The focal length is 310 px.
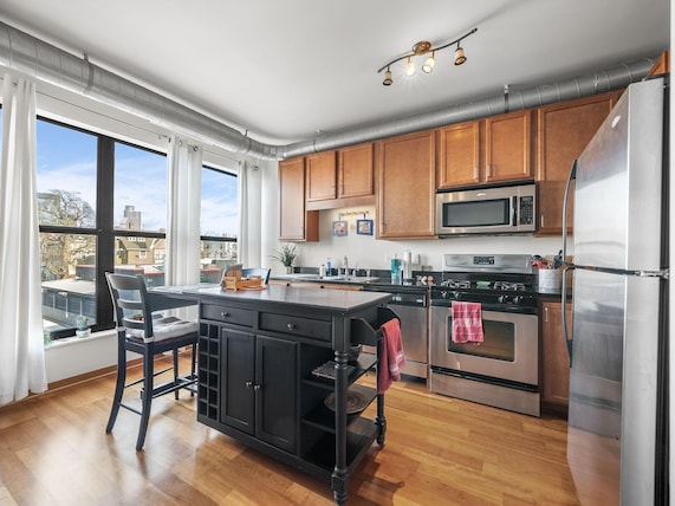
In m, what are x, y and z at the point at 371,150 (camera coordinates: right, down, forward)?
(0.40, -1.20, 3.61)

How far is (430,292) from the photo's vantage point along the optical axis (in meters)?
2.86

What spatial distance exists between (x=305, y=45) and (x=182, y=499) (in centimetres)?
297

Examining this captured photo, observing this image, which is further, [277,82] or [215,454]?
[277,82]

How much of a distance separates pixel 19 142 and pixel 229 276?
2.03m

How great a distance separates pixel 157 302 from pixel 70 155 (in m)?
1.88

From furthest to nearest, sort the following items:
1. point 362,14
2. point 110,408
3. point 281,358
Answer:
point 110,408 → point 362,14 → point 281,358

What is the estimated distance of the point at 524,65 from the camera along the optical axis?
101 inches

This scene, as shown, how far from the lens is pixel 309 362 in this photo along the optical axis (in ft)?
5.65

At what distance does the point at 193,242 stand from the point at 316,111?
83.4 inches

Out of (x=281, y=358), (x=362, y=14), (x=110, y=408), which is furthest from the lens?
(x=110, y=408)

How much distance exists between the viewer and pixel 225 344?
1.90 meters

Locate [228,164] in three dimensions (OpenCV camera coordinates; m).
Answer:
(-1.52, -1.23, 4.27)

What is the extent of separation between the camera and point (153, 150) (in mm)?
3586

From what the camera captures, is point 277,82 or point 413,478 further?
point 277,82

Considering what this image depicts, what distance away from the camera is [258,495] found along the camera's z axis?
1.58 meters

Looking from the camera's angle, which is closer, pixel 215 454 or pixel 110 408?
pixel 215 454

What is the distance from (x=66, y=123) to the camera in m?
2.88

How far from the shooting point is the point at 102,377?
9.79ft

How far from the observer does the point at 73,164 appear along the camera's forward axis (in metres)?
2.94

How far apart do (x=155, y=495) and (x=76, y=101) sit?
3.29 m

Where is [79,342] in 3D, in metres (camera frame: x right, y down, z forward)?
(-2.42, 0.84, 2.86)

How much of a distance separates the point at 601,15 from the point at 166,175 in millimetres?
4154
